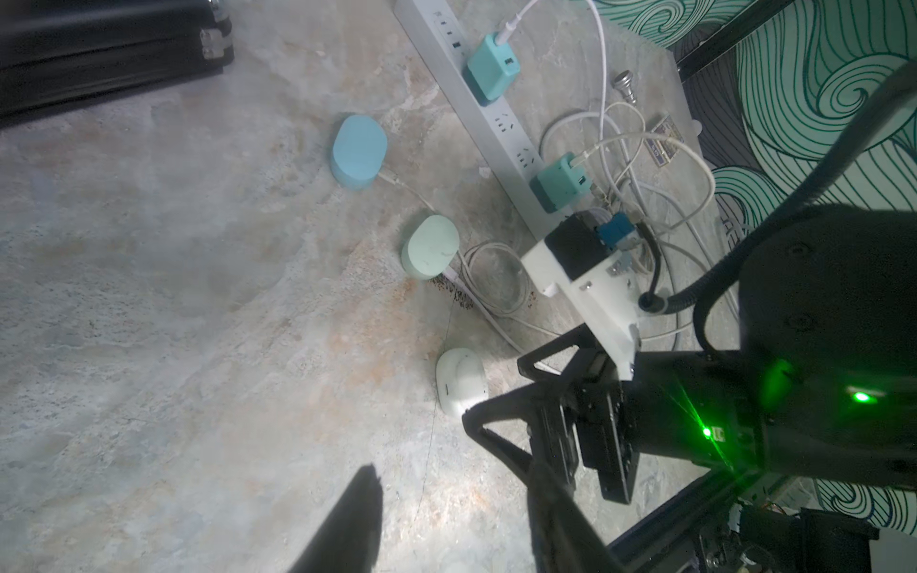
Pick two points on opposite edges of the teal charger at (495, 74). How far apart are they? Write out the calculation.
True span ≈ 4.5 cm
Edge pixels: (471, 56), (509, 85)
Apparent span = √((509 − 471)² + (85 − 56)²) = 48 px
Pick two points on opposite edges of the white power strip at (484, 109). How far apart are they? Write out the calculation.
True span ≈ 5.1 cm
Edge pixels: (462, 123), (504, 97)
Apparent span = √((504 − 462)² + (123 − 97)²) = 49 px
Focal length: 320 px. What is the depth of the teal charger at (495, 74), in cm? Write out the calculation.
Depth = focal length × true span ÷ apparent span = 320 × 4.5 ÷ 48 = 30.0 cm
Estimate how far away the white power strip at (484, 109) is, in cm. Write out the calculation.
Depth = focal length × true span ÷ apparent span = 320 × 5.1 ÷ 49 = 33.3 cm
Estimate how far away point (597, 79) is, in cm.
51.6
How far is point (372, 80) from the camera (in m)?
0.32
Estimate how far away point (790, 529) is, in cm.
38.4
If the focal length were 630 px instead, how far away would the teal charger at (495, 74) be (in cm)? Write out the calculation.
Depth = focal length × true span ÷ apparent span = 630 × 4.5 ÷ 48 = 59.1 cm
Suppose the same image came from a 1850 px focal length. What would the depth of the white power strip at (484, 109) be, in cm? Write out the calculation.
Depth = focal length × true span ÷ apparent span = 1850 × 5.1 ÷ 49 = 192.6 cm
